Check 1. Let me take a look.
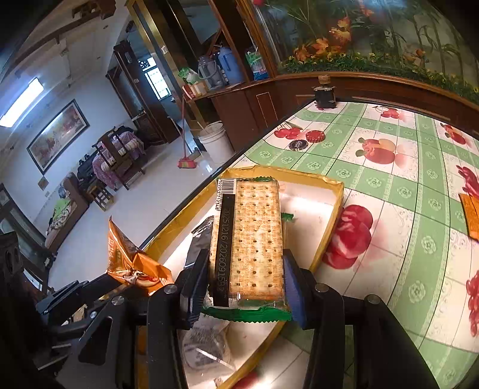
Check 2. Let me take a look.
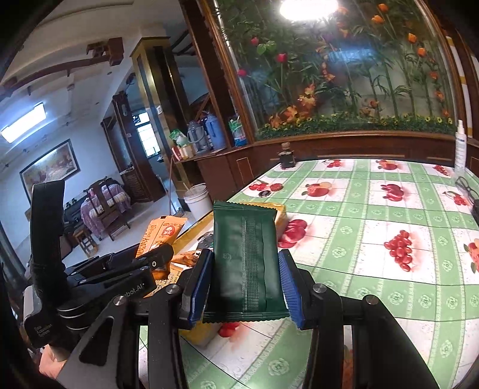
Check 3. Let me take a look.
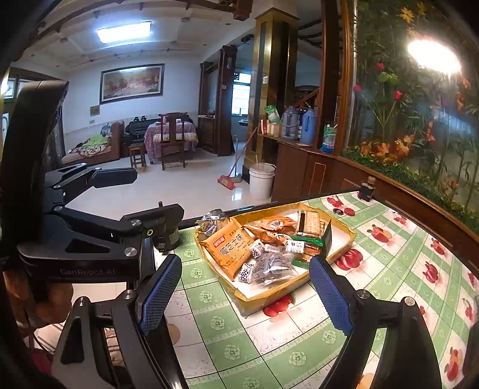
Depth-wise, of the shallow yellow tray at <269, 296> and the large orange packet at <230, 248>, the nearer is the shallow yellow tray.
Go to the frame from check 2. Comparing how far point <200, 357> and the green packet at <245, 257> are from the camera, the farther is point <200, 357>.
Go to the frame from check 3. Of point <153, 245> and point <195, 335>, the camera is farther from point <153, 245>.
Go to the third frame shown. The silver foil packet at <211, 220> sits 13.0 in from the camera.
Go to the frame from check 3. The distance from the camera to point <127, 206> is 73.2 in.
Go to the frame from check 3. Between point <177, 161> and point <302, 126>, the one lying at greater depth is point <177, 161>.
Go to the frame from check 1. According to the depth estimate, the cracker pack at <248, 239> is 4.6 in from the camera.
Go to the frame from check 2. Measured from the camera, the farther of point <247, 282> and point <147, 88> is point <147, 88>.
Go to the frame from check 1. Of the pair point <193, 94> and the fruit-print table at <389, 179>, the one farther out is point <193, 94>.
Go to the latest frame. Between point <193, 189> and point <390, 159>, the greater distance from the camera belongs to point <193, 189>.
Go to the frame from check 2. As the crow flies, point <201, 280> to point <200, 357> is 7.0 in.
